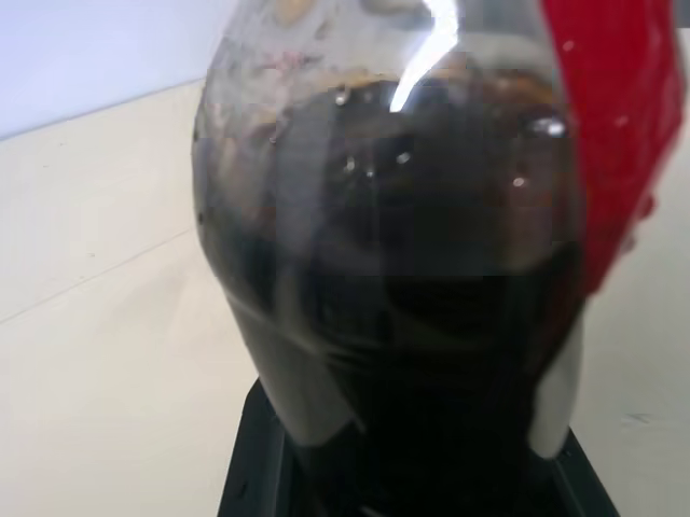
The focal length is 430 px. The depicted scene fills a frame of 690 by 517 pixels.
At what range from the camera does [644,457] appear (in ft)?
0.398

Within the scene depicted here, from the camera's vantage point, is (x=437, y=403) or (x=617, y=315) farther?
(x=617, y=315)

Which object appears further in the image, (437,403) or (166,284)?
(166,284)

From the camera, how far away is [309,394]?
3.51 inches

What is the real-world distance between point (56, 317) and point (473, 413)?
20.2cm

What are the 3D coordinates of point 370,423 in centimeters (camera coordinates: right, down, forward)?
(0.4, 2.4, 6.3)

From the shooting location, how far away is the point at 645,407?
13.3cm

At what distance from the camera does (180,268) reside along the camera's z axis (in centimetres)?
21.5

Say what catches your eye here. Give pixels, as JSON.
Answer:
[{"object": "drink", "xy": [399, 270]}, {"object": "red label strip", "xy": [610, 117]}]

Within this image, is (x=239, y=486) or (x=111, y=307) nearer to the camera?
(x=239, y=486)

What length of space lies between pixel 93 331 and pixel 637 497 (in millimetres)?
207

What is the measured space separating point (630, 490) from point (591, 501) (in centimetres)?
7.1

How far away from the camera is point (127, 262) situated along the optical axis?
226 millimetres

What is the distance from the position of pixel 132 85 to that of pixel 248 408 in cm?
55.4

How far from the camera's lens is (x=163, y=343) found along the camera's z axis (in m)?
0.176

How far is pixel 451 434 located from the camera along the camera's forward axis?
0.068 m

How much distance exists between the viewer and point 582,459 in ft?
0.231

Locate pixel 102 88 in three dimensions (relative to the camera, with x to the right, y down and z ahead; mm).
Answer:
(-287, -206, 498)
